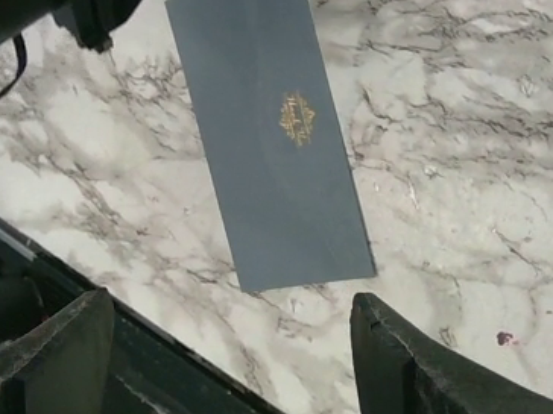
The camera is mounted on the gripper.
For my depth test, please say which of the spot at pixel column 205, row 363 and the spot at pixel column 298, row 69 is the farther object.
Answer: The spot at pixel column 205, row 363
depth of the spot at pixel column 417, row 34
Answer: Around 341 mm
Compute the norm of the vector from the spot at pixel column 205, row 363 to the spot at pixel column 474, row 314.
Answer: Around 231 mm
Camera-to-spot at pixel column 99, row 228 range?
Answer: Around 528 mm
